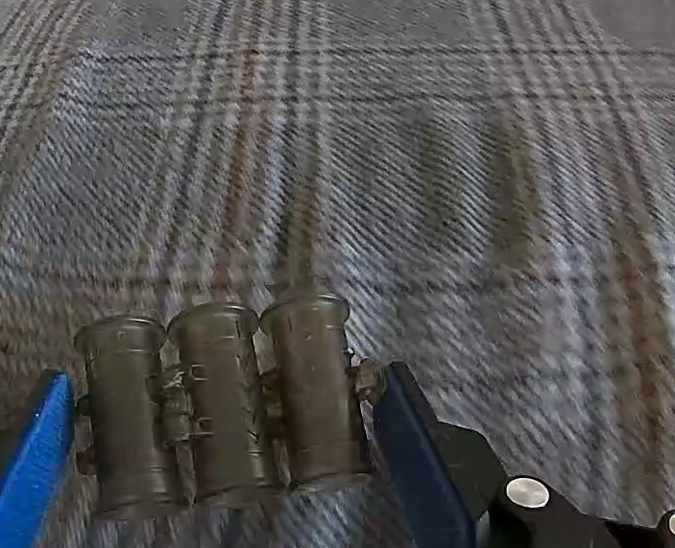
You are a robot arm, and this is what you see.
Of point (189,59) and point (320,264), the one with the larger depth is point (189,59).
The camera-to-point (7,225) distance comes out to 179 mm.
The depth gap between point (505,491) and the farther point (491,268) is 86 mm.
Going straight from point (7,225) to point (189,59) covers 99 mm.
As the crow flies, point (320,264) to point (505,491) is 99 mm.
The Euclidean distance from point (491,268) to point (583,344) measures 34 mm.
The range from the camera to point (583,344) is 151 mm.
